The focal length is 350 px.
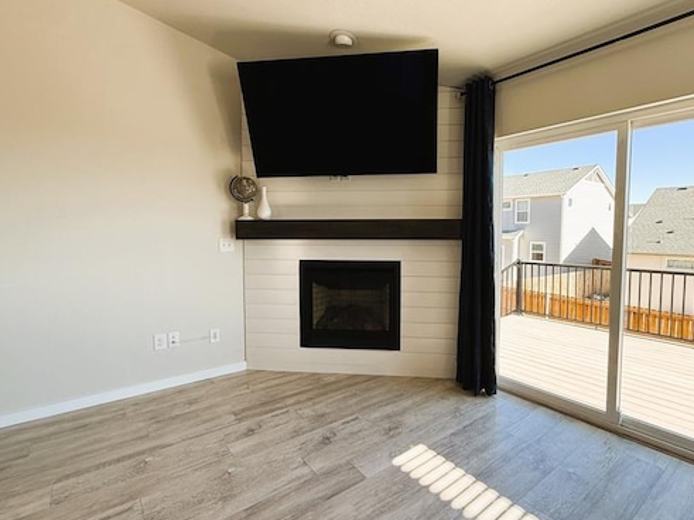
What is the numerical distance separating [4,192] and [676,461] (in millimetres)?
4112

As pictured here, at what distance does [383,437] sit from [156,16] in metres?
3.21

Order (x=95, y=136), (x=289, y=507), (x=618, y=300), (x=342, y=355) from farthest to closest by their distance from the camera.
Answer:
(x=342, y=355), (x=95, y=136), (x=618, y=300), (x=289, y=507)

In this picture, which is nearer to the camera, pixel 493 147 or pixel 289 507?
pixel 289 507

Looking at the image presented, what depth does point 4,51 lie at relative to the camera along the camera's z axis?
7.40ft

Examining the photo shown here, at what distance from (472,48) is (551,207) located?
4.12 ft

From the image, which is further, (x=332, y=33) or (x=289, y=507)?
(x=332, y=33)

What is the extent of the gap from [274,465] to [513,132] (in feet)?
8.70

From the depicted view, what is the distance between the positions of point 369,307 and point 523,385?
140 cm

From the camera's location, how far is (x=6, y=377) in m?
2.39

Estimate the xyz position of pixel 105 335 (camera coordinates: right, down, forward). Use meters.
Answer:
(-1.64, 0.52, 2.65)

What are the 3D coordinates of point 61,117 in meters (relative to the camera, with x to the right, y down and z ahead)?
(-1.78, -0.90, 2.43)

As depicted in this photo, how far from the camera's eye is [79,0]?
2413 mm

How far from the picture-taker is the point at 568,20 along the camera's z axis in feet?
6.31

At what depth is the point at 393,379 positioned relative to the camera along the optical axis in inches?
118

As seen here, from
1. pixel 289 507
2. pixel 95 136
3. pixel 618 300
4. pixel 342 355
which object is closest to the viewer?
pixel 289 507

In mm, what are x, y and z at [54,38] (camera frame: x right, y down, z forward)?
(-1781, -1371, 2374)

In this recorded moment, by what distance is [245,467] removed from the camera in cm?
193

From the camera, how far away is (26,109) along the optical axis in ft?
7.65

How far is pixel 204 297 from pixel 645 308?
132 inches

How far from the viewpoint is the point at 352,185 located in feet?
9.95

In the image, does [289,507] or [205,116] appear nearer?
[289,507]

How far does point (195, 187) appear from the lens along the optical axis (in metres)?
2.95
